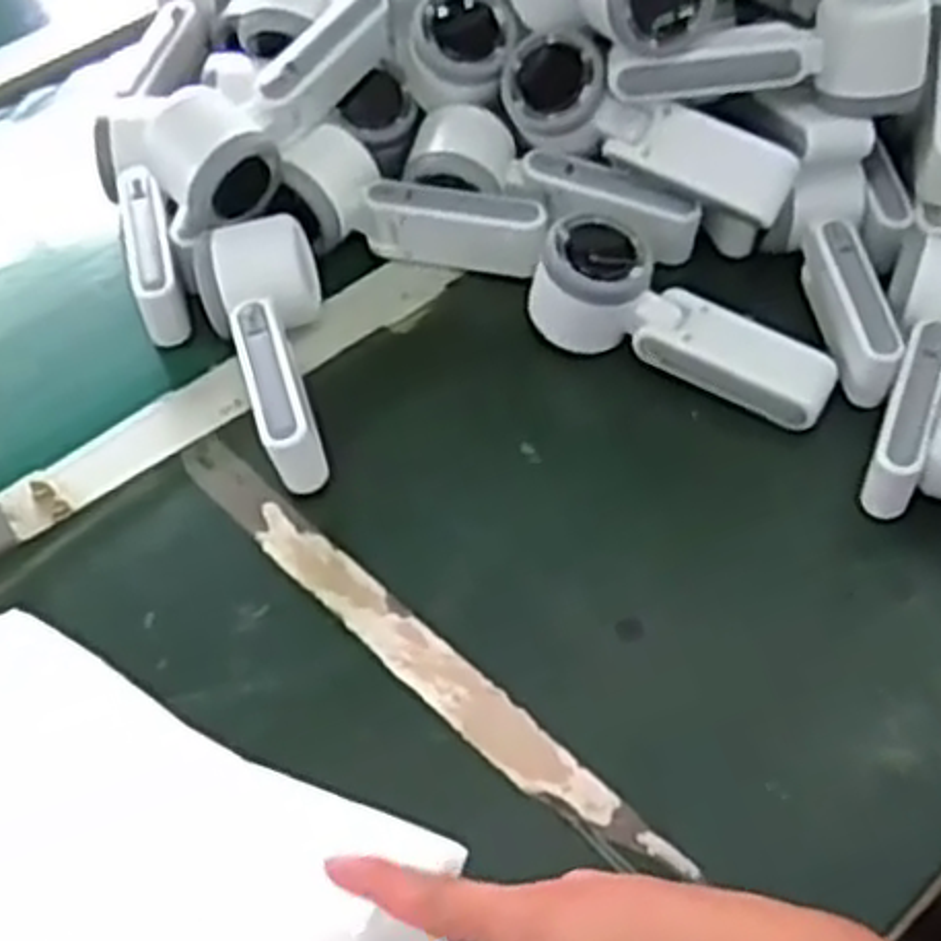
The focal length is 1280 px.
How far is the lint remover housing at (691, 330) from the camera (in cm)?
67.3
